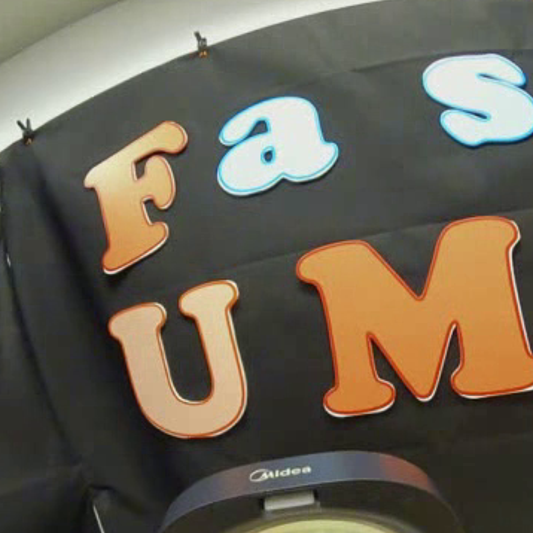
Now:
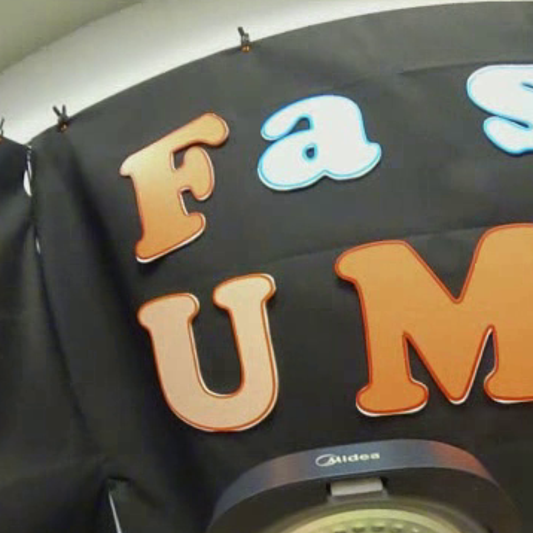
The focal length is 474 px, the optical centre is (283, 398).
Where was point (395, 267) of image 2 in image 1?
[356, 267]
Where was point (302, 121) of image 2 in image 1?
[260, 124]
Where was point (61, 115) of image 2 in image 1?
[26, 129]
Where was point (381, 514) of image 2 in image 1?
[320, 525]
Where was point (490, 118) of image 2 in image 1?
[447, 111]
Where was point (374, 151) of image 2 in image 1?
[331, 150]
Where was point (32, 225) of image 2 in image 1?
[1, 241]
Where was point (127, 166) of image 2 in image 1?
[90, 177]
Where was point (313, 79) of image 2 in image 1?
[270, 81]
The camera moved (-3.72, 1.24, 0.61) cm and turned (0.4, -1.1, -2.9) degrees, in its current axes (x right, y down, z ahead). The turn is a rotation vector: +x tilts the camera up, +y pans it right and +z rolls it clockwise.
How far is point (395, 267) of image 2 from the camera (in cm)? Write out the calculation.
Match in image 1: (356, 267)
Lens distortion: too large to triangulate
Depth ≈ 70.9 cm
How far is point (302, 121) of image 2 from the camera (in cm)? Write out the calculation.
Match in image 1: (260, 124)
Lens distortion: too large to triangulate
Depth ≈ 76.9 cm
